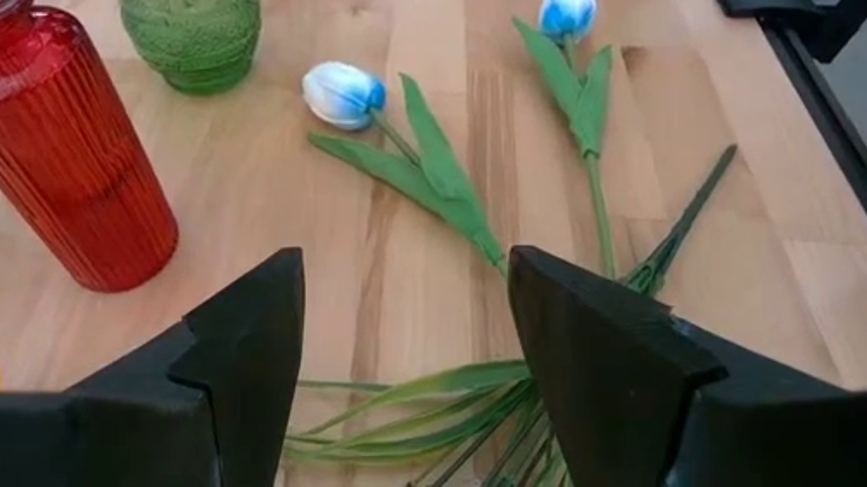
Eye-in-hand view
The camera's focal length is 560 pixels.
1. Which side of the photo, top or bottom, should a crop start from so that the leaf @ (560, 78) disappears before the green stem @ (591, 158)?
Top.
2. To decrease the gap between the red vase @ (14, 82) and the green stem @ (591, 158) by moving only the red vase @ (14, 82), do I sweep it left or right in the image?
Right.
3. Printed on a clear overhead transparency and flipped over, which side of the leaf @ (560, 78) would the red vase @ (14, 82) show up on, left or right?
Right.
4. Suppose the picture is spun 180°: on which side of the green stem @ (591, 158) does the thin stem @ (375, 114) land, right or left?
Right.
5. If a pointer moved straight across the picture from right to left, would it pass the leaf @ (560, 78) before the thin stem @ (375, 114)?
Yes.
6. In 'the green stem @ (591, 158) is ___ the camera than the red vase @ (14, 82)', which phrase, farther from or closer to, would make the sentence wrong?
Closer to.
